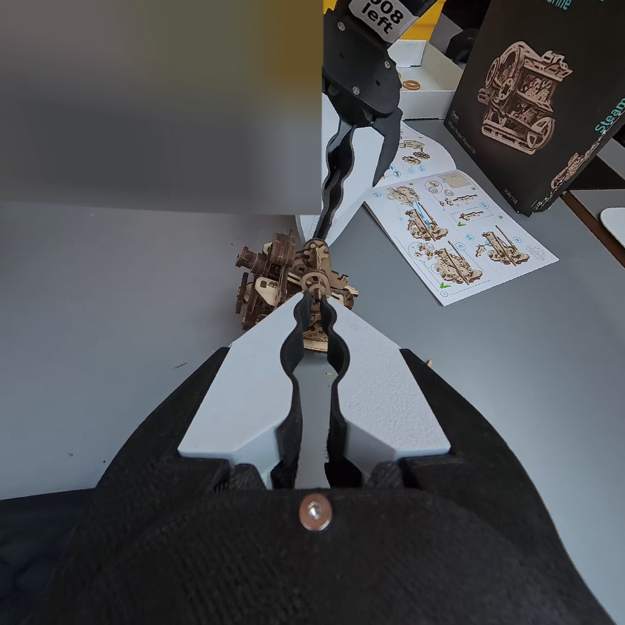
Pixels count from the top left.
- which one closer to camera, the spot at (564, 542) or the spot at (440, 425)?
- It looks like the spot at (440, 425) is nearer.
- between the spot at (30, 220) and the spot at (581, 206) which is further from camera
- The spot at (581, 206) is the more distant one.
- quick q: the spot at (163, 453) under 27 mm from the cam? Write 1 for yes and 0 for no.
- 0
